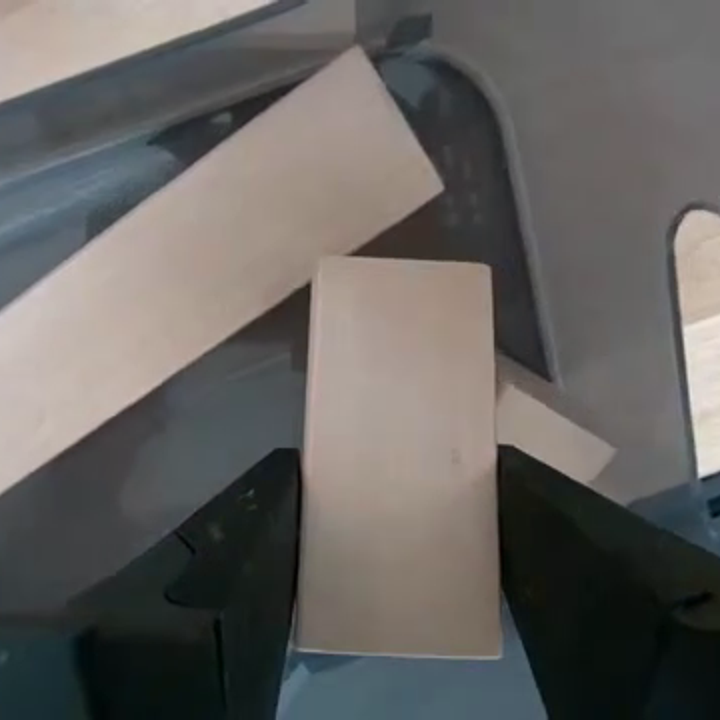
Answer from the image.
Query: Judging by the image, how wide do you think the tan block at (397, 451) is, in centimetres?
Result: The tan block at (397, 451): about 2.9 cm.
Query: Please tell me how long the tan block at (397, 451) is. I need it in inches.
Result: Somewhere around 2.4 in.
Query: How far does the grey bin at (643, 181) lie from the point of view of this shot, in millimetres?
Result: I'd say 144 mm.
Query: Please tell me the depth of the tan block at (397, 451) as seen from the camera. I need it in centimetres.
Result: 9.8 cm, roughly.
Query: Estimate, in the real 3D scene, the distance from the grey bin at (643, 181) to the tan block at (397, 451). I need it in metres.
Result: It comes to 0.094 m.
